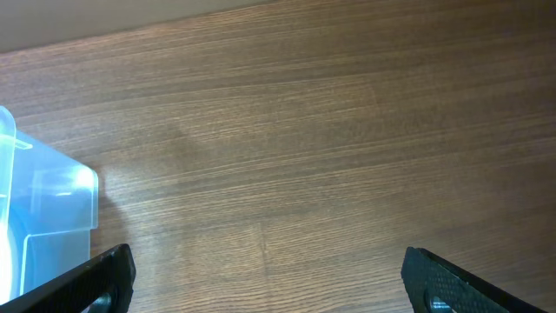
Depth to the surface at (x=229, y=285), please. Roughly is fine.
12 inches
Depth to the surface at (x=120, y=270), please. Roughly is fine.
3 inches
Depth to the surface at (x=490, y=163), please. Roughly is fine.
13 inches
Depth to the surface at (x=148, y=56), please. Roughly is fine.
15 inches
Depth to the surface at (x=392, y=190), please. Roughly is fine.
13 inches
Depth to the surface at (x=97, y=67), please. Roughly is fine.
14 inches
